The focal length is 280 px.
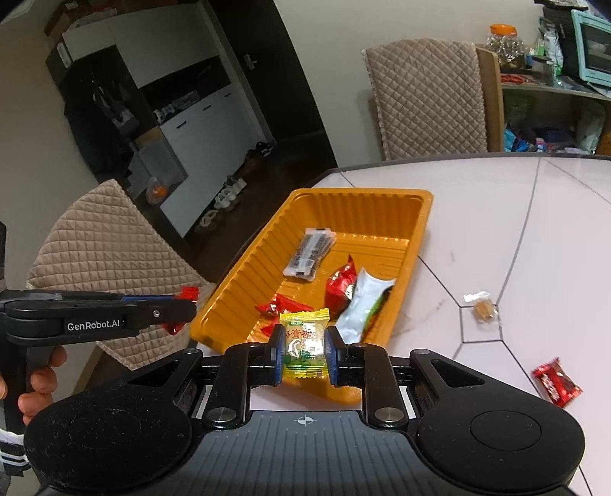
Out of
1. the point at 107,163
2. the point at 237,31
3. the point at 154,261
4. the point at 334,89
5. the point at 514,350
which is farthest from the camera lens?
the point at 237,31

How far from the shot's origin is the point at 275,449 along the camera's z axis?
4.7 centimetres

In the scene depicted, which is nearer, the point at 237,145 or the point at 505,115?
the point at 505,115

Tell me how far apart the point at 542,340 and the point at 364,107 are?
50.78 inches

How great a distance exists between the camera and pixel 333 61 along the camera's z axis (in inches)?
41.40

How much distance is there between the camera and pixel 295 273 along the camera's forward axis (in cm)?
38.6

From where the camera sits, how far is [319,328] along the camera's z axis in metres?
0.145

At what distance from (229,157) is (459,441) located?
2.820 m

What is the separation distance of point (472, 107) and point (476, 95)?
0.054 meters

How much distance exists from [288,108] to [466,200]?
111.07 inches

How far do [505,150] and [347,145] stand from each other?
2.663 ft

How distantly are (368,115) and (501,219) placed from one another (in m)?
1.095

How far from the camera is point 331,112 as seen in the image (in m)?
1.271

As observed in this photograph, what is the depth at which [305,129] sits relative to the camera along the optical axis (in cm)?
284.1

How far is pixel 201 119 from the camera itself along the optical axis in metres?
2.173

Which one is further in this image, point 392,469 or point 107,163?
point 107,163

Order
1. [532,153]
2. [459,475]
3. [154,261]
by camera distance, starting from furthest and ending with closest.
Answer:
[154,261]
[532,153]
[459,475]

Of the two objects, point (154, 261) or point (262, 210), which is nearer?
point (154, 261)

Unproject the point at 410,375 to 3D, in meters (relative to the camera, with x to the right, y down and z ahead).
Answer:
(0.035, 0.038, 0.086)

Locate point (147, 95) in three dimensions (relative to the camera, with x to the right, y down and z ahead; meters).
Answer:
(-1.245, -1.326, 1.707)

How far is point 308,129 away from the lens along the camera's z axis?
2831mm

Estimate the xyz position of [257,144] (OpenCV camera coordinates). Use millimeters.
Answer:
(-524, -1304, 2901)

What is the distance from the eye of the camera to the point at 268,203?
2152 millimetres
